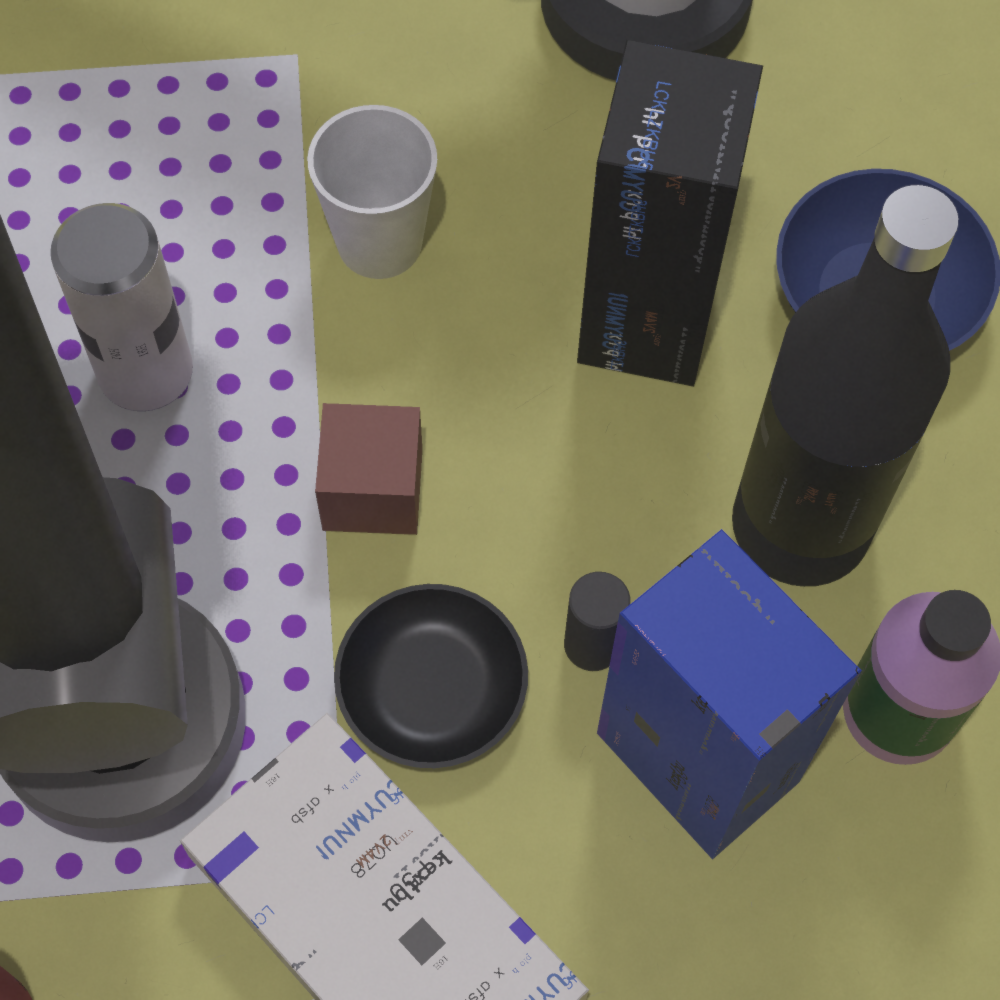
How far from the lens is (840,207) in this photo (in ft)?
3.570

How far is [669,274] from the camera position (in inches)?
37.84

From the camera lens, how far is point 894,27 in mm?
1165

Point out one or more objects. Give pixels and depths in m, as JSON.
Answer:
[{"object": "cube", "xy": [369, 468], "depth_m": 0.982}, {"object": "bottle", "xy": [849, 402], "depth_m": 0.835}]

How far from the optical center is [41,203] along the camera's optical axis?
1106 millimetres

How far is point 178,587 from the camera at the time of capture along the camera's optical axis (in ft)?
3.309

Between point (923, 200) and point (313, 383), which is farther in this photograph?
point (313, 383)

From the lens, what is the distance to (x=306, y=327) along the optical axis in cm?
107.4

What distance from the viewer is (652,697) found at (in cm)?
85.9

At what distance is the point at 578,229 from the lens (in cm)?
110.3

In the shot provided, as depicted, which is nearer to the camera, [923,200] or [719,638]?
[923,200]

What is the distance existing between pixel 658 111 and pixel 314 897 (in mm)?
406

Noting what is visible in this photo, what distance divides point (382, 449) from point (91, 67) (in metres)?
0.338

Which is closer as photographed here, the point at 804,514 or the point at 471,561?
the point at 804,514

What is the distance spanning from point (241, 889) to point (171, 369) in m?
0.285

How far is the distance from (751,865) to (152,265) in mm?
421

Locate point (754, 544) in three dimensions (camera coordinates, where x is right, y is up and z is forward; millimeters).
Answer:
(133, -23, 999)

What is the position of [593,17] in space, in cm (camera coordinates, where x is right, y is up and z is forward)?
(5.5, 28.4, 112.2)
